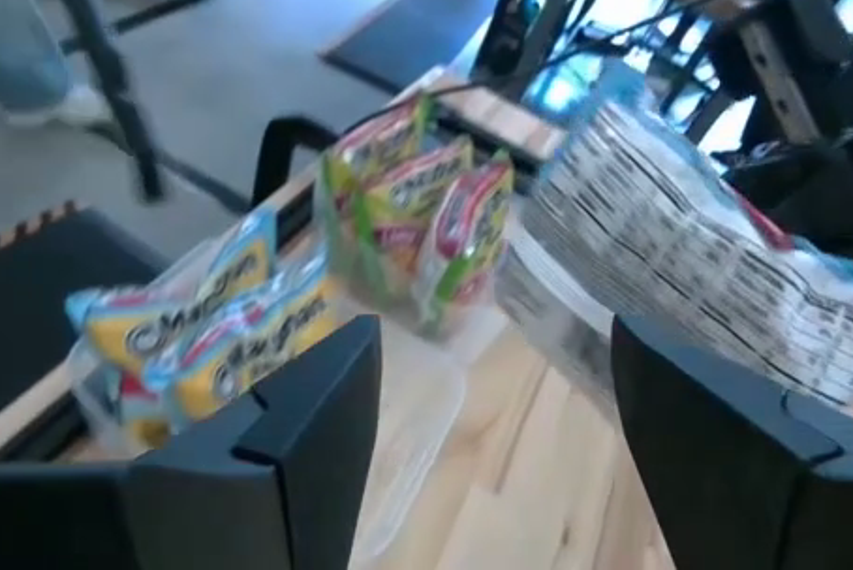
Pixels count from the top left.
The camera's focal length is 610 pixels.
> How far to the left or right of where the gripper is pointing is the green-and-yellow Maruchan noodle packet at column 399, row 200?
0.04 m to the left
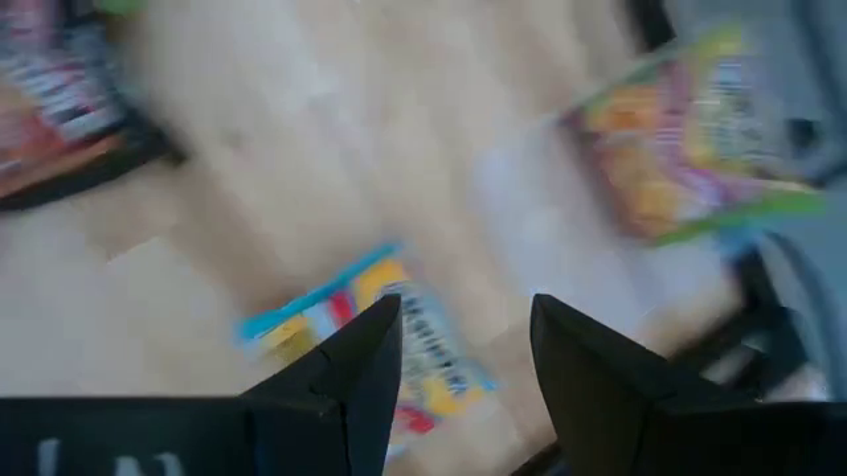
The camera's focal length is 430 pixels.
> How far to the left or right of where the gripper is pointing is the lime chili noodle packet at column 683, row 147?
0.15 m to the right
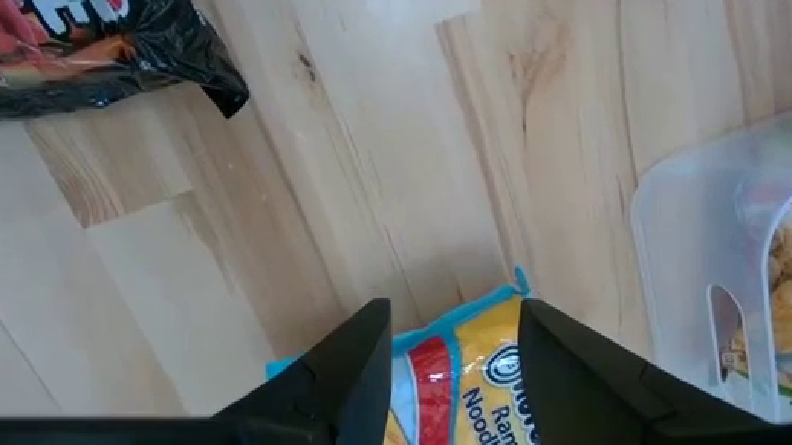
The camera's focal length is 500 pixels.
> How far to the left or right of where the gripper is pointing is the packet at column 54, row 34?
0.11 m to the left
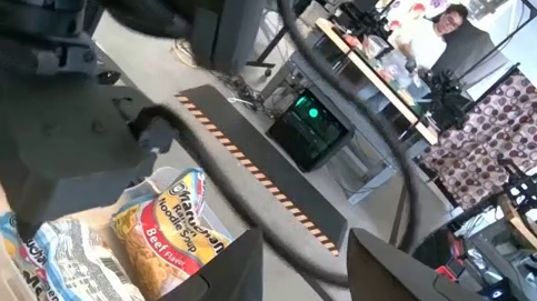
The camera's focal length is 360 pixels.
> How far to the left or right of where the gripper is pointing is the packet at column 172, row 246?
0.11 m to the left
